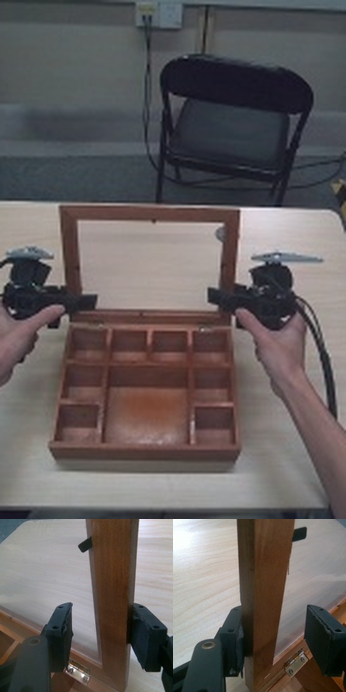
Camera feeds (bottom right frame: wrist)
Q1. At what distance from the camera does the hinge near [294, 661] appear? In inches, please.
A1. 4.5 in.

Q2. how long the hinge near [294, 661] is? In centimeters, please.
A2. 2.1 cm.

